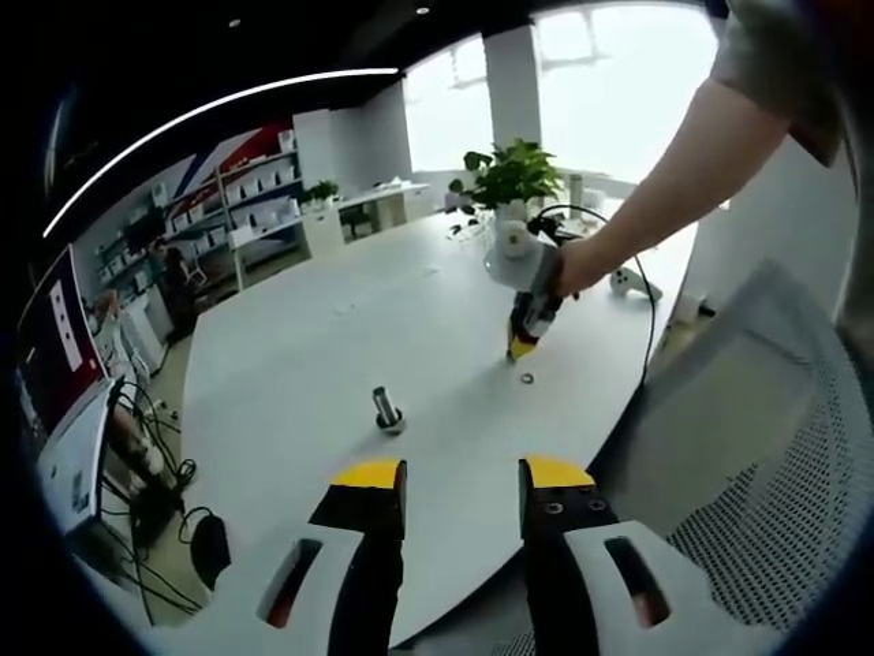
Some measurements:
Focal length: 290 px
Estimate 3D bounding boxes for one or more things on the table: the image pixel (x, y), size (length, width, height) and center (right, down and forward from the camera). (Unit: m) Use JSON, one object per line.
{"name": "metal cylinder", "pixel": [388, 414], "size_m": [0.021, 0.017, 0.065], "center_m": [-0.061, 0.102, 0.337]}

